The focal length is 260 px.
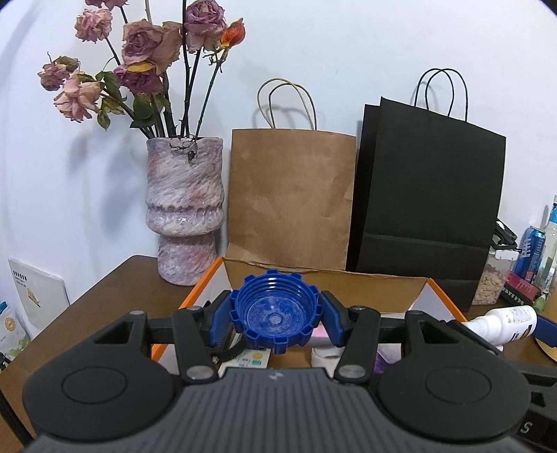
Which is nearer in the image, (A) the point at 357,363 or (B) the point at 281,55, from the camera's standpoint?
(A) the point at 357,363

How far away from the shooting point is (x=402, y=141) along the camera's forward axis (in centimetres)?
33.0

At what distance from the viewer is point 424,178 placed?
0.339 meters

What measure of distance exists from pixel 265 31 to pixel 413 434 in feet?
1.779

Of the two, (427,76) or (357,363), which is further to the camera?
(427,76)

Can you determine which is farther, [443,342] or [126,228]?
[126,228]

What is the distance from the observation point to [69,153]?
0.481 metres

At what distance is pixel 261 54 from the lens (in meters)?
0.396

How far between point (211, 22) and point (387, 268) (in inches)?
16.48

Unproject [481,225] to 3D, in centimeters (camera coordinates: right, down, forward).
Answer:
(34.6, -1.3, 34.1)

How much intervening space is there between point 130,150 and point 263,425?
572 millimetres

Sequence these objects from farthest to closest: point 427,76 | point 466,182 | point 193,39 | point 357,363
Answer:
point 427,76 > point 466,182 > point 193,39 > point 357,363

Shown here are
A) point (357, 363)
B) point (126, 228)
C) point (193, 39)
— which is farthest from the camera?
point (126, 228)

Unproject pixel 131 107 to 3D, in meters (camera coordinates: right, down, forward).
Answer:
(-0.251, -0.216, 0.358)

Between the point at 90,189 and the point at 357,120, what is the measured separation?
611 millimetres

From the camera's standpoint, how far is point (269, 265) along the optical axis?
38.0cm

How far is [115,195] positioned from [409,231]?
0.593m

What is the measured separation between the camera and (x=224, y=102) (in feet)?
1.414

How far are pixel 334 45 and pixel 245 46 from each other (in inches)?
6.47

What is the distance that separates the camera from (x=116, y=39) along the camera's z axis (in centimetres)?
38.1

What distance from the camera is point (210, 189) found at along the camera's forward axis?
0.385 metres

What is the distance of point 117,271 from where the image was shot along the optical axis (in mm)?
433

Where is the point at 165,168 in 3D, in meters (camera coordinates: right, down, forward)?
(-0.162, -0.092, 0.345)
